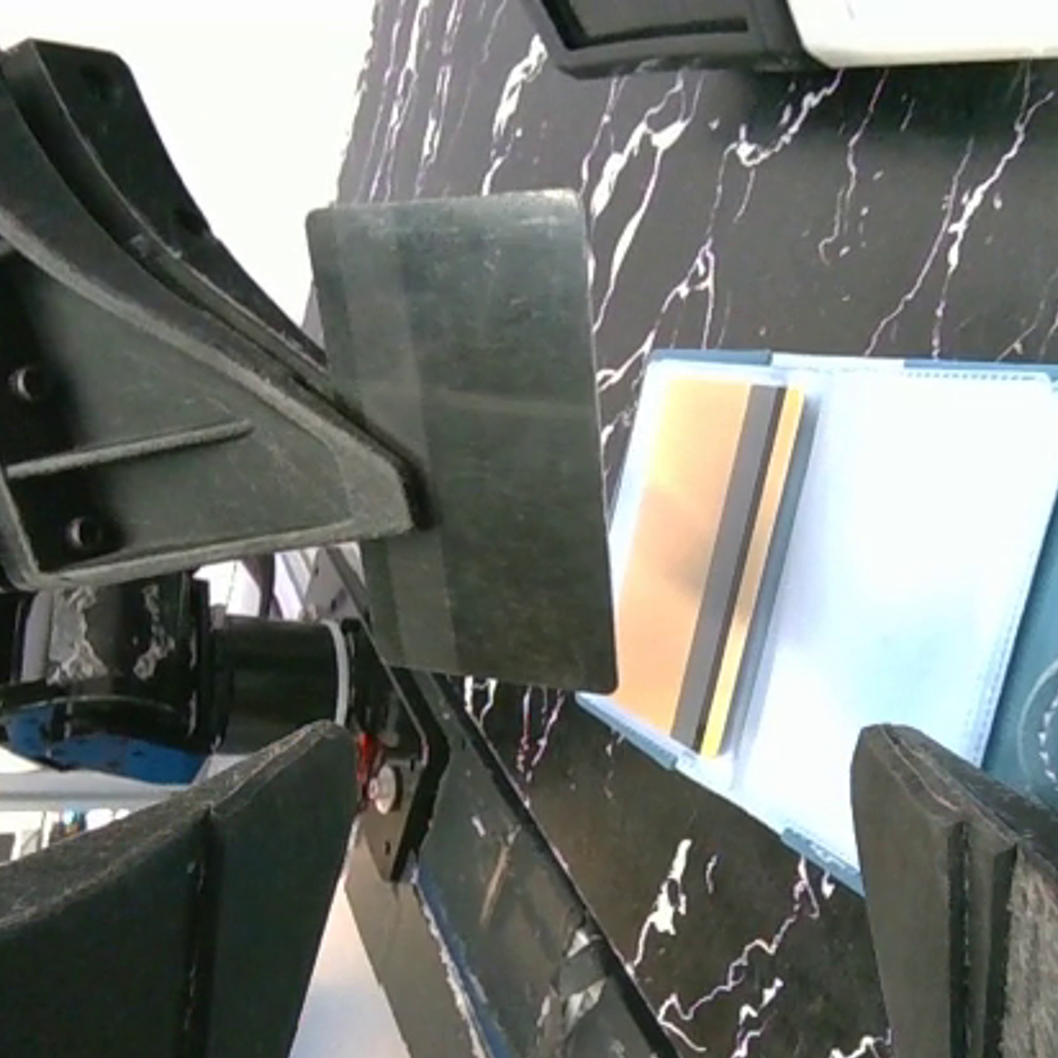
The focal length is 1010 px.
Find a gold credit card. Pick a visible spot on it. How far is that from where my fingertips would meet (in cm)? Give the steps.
Where the fingertips would meet: pixel (601, 739), depth ≈ 14.9 cm
Gold credit card: pixel (692, 597), depth ≈ 24.3 cm
Ahead = object depth − fingertip depth = 24.3 − 14.9 = 9.4 cm
Right of the fingertips ≈ 1.7 cm
Down from the fingertips ≈ -2.4 cm
Distance = √(ahead² + right² + down²) = √(9.4² + 1.7² + (-2.4)²) = 9.8 cm
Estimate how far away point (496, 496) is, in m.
0.177
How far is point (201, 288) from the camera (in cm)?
19.1
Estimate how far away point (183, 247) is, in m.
0.195
